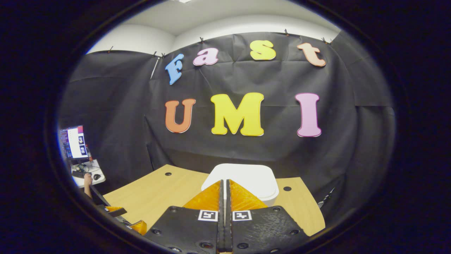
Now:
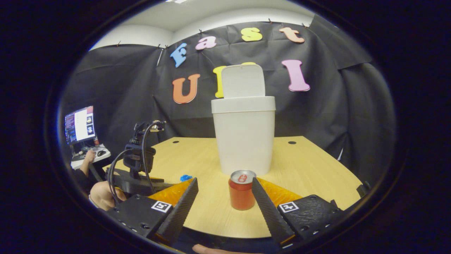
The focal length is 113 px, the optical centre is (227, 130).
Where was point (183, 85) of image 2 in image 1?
[176, 110]
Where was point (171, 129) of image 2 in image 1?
[164, 157]
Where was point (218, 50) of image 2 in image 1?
[219, 70]
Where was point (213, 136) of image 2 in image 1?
[207, 172]
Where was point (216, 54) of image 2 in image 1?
[216, 76]
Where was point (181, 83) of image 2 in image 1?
[174, 107]
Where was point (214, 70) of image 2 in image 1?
[212, 98]
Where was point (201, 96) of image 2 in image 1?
[196, 128]
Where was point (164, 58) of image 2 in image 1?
[159, 69]
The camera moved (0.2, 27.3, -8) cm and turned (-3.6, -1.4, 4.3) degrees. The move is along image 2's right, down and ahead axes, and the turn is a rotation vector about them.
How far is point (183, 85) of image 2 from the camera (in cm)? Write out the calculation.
Match in image 1: (176, 110)
Lens distortion: too large to triangulate
Depth by eye ≈ 92.6 cm
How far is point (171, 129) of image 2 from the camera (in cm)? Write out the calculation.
Match in image 1: (164, 157)
Lens distortion: too large to triangulate
Depth by eye ≈ 105.2 cm
